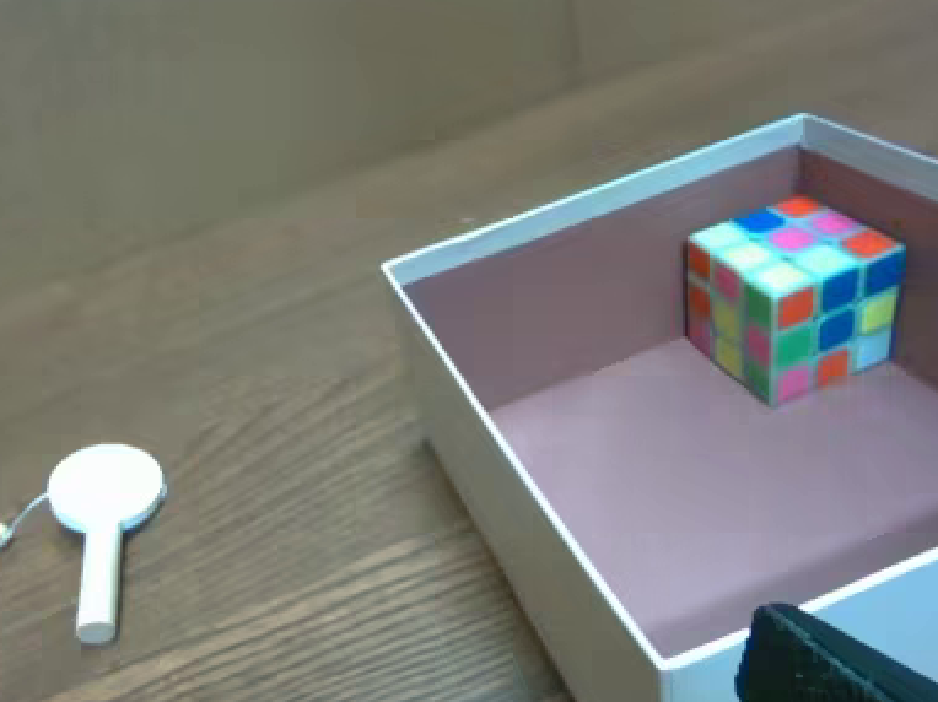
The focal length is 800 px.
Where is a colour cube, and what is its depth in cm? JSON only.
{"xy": [789, 268], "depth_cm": 30.2}
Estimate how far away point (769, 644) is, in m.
0.090
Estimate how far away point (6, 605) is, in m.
0.336
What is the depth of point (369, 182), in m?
0.591
